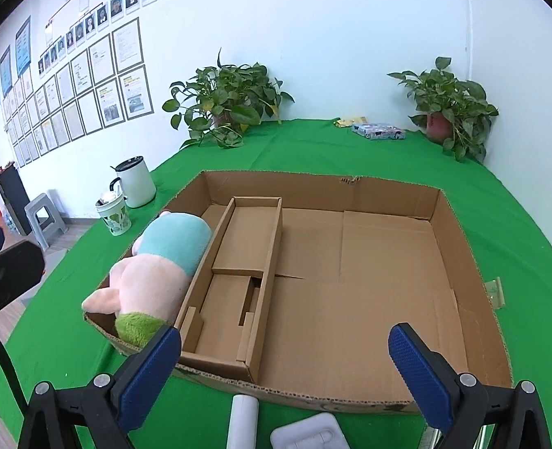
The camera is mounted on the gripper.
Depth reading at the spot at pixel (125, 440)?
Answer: Roughly 3.6cm
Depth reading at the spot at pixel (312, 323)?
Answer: Roughly 29.4cm
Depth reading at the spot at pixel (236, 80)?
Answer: Roughly 104.4cm
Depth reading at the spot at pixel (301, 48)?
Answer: Roughly 107.3cm
